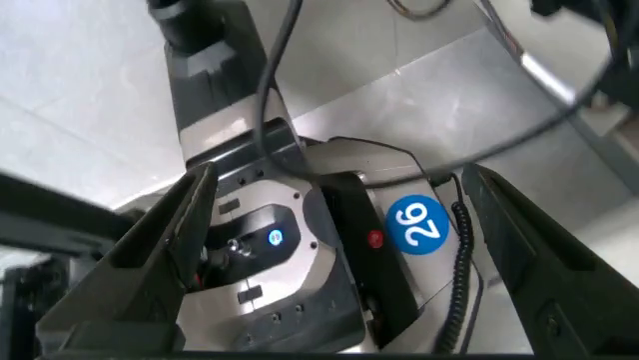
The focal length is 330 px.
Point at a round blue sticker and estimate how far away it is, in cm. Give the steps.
Location: (417, 225)
Opposite edges: (385, 225), (448, 225)
Span in the image = 448 - 385 = 63 px
Real span ≈ 9.6 cm
Depth = focal length × real span / span in the image = 330 × 9.6 / 63 = 50.3 cm
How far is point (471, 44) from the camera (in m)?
0.883
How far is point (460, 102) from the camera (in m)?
0.838
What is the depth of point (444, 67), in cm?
88.5
